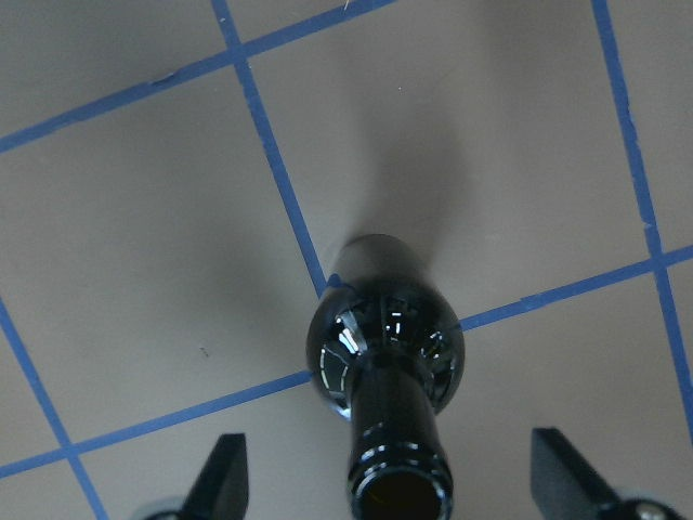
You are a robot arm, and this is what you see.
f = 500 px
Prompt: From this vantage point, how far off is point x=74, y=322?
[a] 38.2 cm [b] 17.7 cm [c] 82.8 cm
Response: a

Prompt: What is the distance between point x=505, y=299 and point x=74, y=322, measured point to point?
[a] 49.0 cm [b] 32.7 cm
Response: b

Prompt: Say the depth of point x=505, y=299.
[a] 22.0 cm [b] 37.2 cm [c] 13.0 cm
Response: b

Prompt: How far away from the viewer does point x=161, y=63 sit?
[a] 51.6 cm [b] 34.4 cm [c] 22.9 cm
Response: b

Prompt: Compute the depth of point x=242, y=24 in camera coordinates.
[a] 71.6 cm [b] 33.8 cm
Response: b

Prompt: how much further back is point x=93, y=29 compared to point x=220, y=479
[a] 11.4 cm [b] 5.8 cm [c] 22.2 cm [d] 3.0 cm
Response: c

